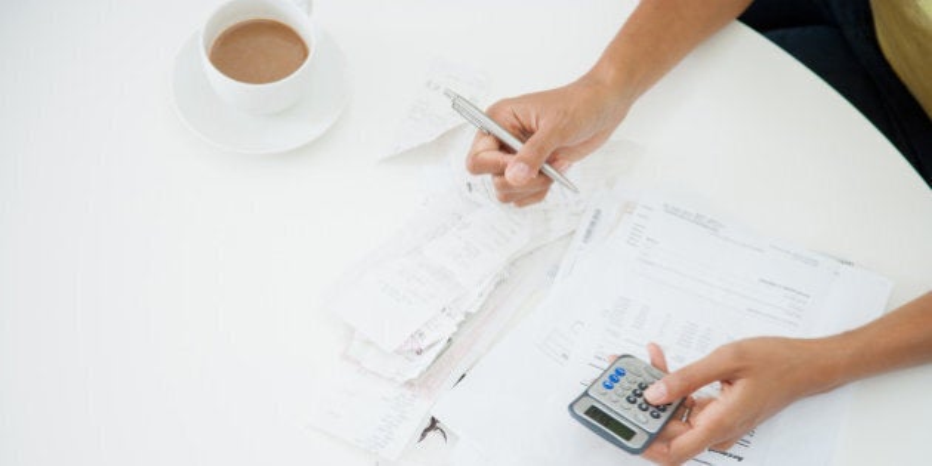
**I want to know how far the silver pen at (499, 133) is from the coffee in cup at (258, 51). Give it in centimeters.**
21.4 cm.

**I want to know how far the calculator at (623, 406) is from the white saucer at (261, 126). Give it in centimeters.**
38.5 cm.

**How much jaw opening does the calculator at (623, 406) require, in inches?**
2.7 in.

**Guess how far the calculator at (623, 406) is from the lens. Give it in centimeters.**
98.2 cm.

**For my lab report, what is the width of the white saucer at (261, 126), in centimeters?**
14.6 cm.

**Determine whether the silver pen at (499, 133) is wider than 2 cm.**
No.

